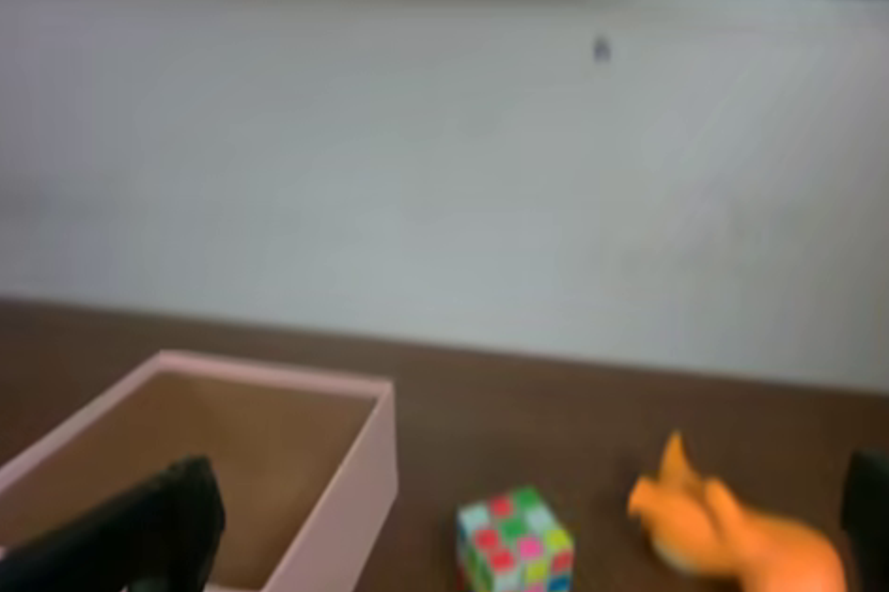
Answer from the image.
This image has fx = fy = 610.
[request] What's the depth of the multicoloured puzzle cube in this frame? Answer in cm.
[reply] About 37.2 centimetres.
[request] The multicoloured puzzle cube: how far above or below the gripper axis, as the wrist camera sees it? Answer in cm.
[reply] 23.7 centimetres down.
